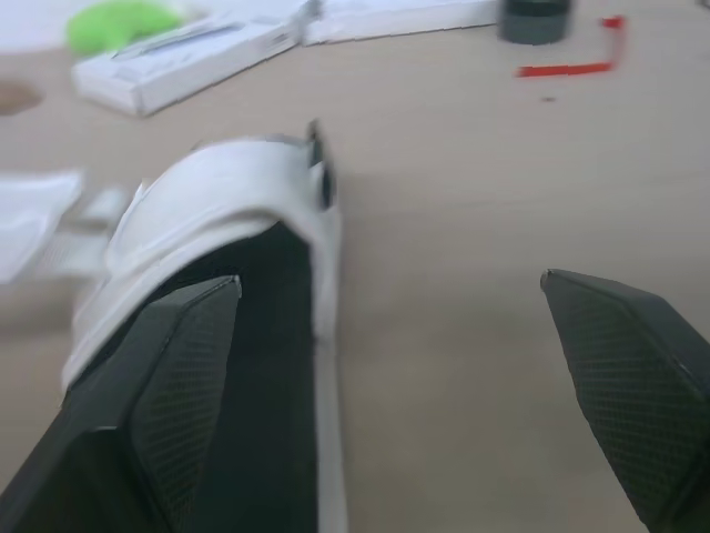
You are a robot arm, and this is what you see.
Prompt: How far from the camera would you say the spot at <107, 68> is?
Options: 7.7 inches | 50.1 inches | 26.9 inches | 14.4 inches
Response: 14.4 inches

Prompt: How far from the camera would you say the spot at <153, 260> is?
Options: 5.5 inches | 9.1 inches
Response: 5.5 inches

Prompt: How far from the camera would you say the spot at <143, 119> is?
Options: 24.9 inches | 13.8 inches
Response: 13.8 inches

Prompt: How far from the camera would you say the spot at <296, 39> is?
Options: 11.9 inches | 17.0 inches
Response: 17.0 inches

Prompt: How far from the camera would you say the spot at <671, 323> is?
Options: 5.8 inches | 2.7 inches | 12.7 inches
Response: 2.7 inches

